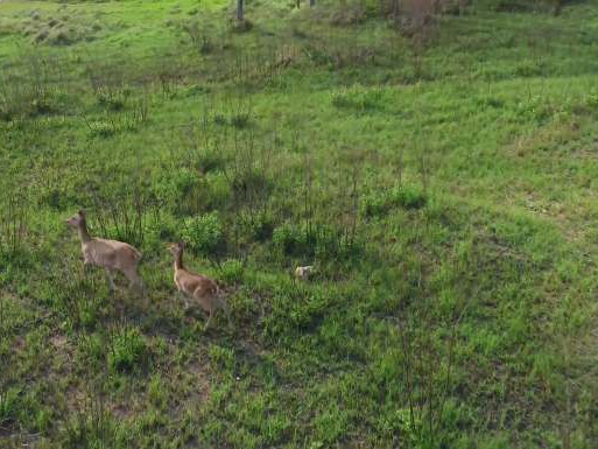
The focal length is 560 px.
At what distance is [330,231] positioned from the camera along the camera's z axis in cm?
926

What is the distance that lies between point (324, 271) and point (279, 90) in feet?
30.3

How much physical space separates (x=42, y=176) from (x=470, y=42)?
14.2m

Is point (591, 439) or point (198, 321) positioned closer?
point (591, 439)

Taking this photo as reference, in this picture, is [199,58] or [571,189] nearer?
[571,189]

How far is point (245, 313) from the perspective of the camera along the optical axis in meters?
7.80

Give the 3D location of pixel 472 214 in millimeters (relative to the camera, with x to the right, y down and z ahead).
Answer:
(3031, -183, 9939)

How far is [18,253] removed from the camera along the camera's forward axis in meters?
8.97

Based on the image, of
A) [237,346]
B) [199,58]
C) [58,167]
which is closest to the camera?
[237,346]

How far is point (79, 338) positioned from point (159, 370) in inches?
48.9

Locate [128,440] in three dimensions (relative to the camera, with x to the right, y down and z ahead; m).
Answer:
(-1.82, 2.31, 5.96)

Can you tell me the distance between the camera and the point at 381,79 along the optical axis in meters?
16.8

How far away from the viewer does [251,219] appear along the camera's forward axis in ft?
31.7

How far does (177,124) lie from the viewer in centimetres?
1434

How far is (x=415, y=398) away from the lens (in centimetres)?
650

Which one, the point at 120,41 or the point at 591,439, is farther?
the point at 120,41

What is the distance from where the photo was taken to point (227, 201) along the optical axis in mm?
10515

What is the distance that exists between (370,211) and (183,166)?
4.30 metres

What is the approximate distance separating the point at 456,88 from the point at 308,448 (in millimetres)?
12184

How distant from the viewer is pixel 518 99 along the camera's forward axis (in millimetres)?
14427

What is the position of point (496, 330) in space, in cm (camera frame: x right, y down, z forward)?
(258, 139, 748)

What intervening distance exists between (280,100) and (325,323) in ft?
30.8

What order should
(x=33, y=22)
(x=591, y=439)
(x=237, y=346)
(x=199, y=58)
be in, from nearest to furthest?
(x=591, y=439), (x=237, y=346), (x=199, y=58), (x=33, y=22)
